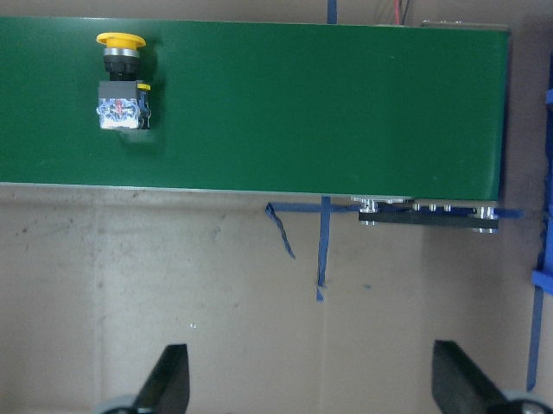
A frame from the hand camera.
Q1. Check if the surface at (505,173) is closer to camera than the surface at (334,62).
A) No
B) Yes
A1. A

Q2. depth of the surface at (500,331)
A) 799 millimetres
B) 442 millimetres
A2. B

Q3. What's the distance between the surface at (3,363) and the surface at (334,62)?
A) 967 millimetres
B) 243 millimetres
C) 484 millimetres
A3. C

Q4. what is distance between the surface at (500,331) and the surface at (120,319)
A) 890 millimetres
B) 421 millimetres
A4. B

Q5. Need the closer of the surface at (120,319) and the surface at (270,168) to the camera.
A) the surface at (270,168)
B) the surface at (120,319)
A5. A

Q6. From where this photo was taken, how far away is the surface at (79,116)?
A) 366 millimetres
B) 188 millimetres
A6. A

